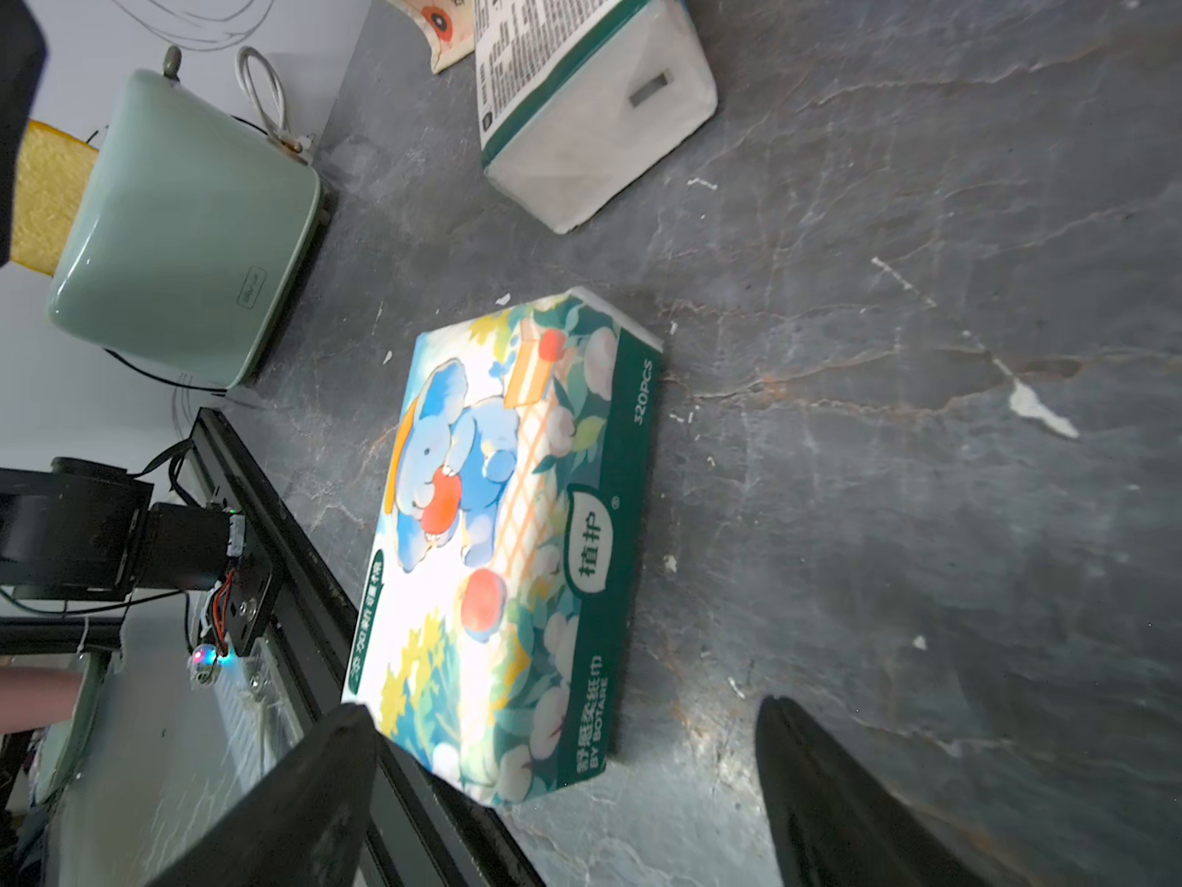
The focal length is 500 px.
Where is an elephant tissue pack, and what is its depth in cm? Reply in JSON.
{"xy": [492, 623], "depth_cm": 13.9}
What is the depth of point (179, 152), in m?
0.409
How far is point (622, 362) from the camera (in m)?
0.164
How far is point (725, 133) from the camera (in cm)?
20.0
